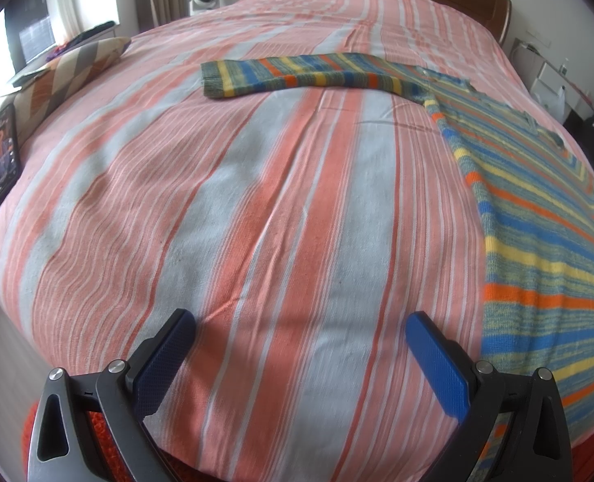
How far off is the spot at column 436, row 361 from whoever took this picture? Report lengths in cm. 7.2
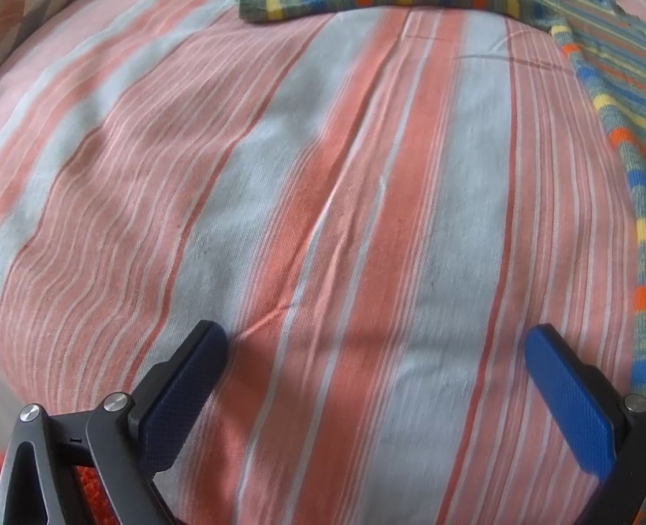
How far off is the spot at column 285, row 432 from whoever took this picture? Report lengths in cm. 9.5
